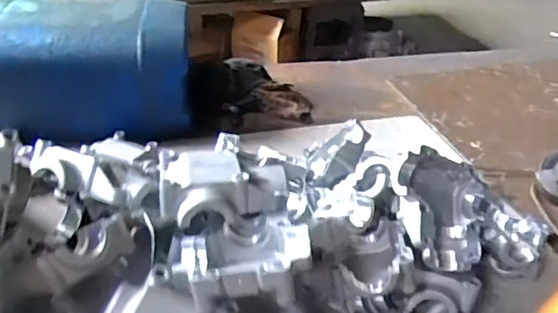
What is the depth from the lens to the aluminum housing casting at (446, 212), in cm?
70.4
